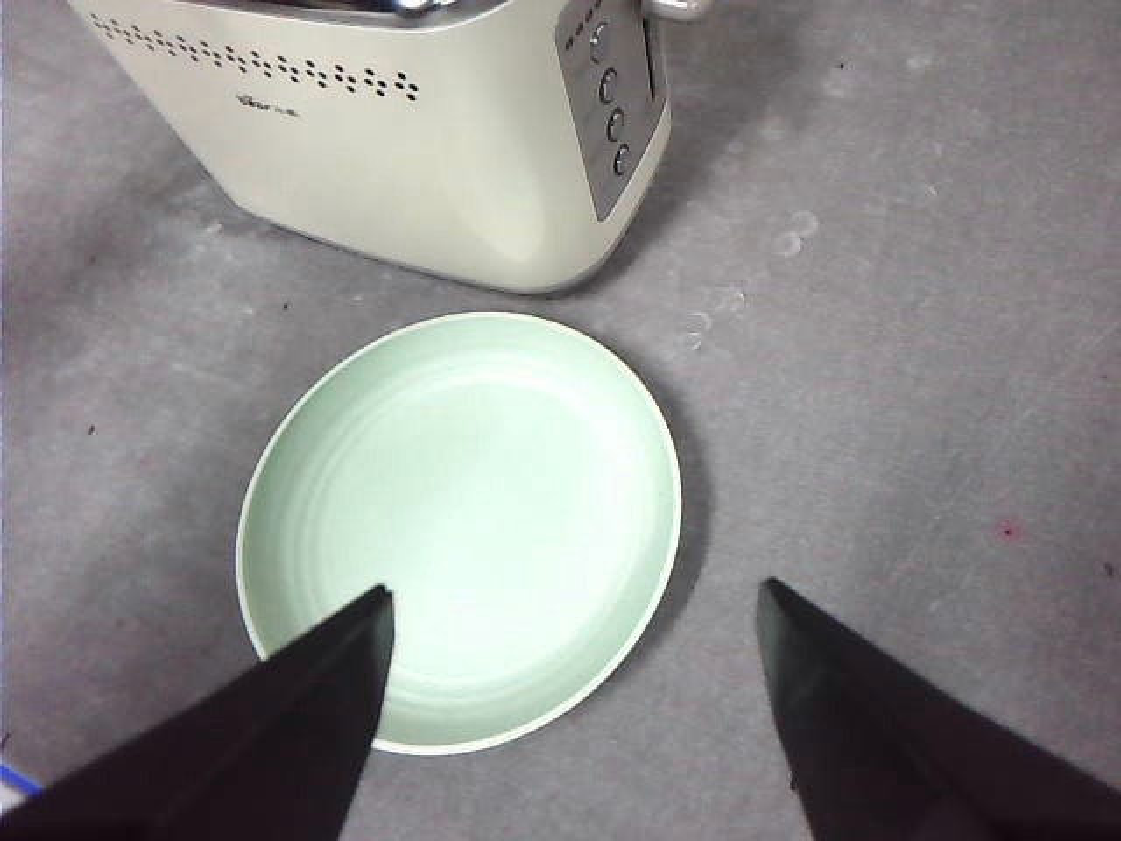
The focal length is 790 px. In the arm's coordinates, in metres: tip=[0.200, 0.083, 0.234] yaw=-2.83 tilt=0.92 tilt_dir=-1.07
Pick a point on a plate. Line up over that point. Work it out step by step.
Plate: pixel (465, 528)
Spot straight below the gripper: (699, 772)
Error right in the picture: about -0.098 m
Error up in the picture: about 0.101 m
Picture right, in the arm's axes = (cos(yaw), sin(yaw)) = (cos(-2.83), sin(-2.83)) = (-0.952, -0.307)
Picture up, in the arm's axes = (-sin(yaw), cos(yaw)) = (0.307, -0.952)
Move = error right * picture right + error up * picture up = -0.098 * (-0.952, -0.307) + 0.101 * (0.307, -0.952) = (0.124, -0.066) m
Target = tip + move = (0.200, 0.083) + (0.124, -0.066) = (0.324, 0.017) m
Length of the move = sqrt(0.124^2 + (-0.066)^2) = 0.140 m
Lined up before moving (within 0.02 m)? 0.140 >= 0.02, so no
